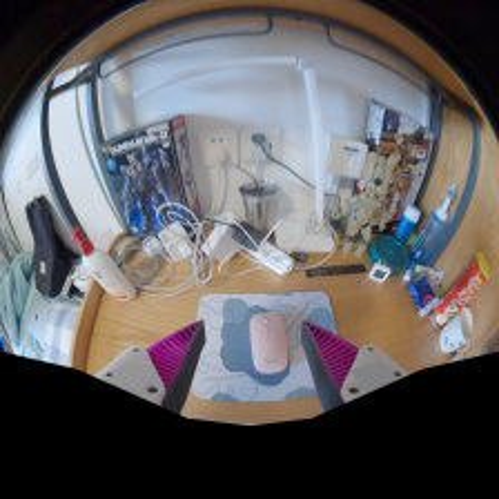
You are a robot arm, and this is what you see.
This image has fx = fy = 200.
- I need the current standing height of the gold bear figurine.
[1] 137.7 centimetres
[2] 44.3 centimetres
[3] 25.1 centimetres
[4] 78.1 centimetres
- [3] 25.1 centimetres
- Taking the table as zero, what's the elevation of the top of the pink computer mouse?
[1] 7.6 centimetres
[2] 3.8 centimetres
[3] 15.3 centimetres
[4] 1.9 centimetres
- [2] 3.8 centimetres
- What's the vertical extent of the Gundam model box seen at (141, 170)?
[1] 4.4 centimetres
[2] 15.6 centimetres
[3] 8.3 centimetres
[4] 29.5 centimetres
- [4] 29.5 centimetres
